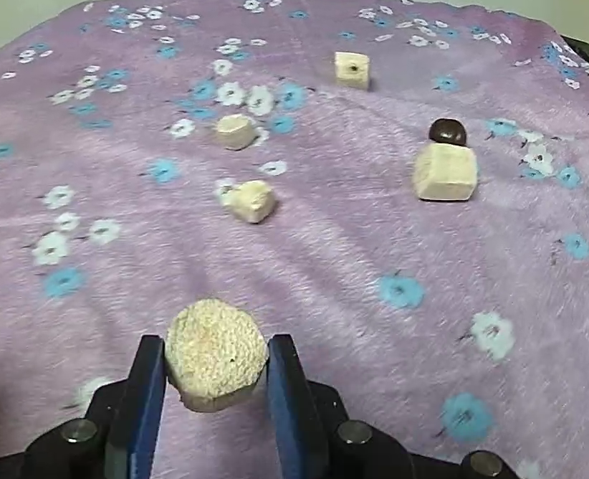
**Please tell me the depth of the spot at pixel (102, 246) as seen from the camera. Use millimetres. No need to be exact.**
225 mm

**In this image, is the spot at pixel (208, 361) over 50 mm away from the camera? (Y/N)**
Y

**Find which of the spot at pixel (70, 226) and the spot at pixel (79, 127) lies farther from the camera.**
the spot at pixel (79, 127)

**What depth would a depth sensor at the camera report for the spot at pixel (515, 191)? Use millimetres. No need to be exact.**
265 mm

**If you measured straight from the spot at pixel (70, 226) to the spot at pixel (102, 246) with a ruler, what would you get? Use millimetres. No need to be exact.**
31 mm

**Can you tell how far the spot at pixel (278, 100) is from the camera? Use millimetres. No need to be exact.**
322 mm

